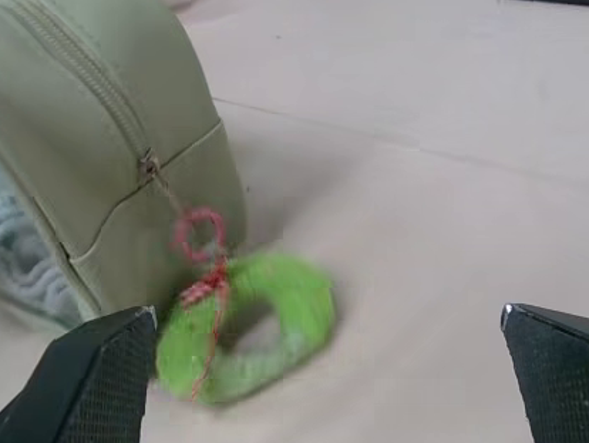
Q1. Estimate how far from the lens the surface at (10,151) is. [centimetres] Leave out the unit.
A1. 17.9

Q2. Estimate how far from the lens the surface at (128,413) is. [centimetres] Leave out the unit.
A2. 8.2

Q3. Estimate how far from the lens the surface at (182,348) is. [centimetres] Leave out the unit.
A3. 20.9

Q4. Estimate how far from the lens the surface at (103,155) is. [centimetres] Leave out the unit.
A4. 20.5

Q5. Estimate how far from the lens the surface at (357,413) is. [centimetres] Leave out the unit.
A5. 18.5

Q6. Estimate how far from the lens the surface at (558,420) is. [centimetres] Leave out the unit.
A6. 8.3

